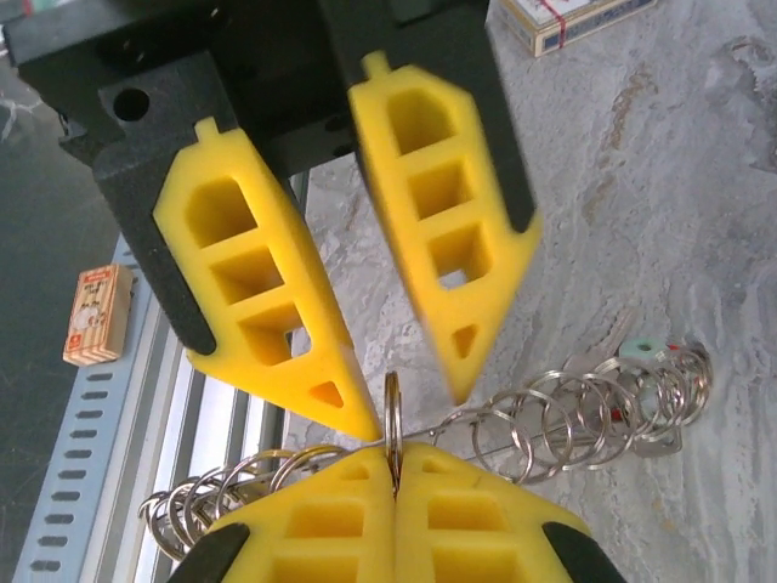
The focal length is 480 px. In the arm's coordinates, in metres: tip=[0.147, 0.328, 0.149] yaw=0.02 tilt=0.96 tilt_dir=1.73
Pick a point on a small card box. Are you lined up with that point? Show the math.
Small card box: at (571, 18)
Where the gripper would land if lowered straight down: (452, 517)
Gap right in the image ≈ 0.101 m
Gap up in the image ≈ 0.285 m
Image right, in the arm's axes = (cos(yaw), sin(yaw)) = (cos(0.02), sin(0.02)) = (1.000, 0.020)
Image up, in the arm's axes = (-sin(yaw), cos(yaw)) = (-0.020, 1.000)
Move = gap right × image right + gap up × image up = 0.101 × (1.000, 0.020) + 0.285 × (-0.020, 1.000) = (0.095, 0.287) m
New position = tip + move = (0.147, 0.328) + (0.095, 0.287) = (0.242, 0.615) m
Distance to move = √(0.095² + 0.287²) = 0.302 m
Lined up (within 0.02 m)? 0.302 ≥ 0.02, so no
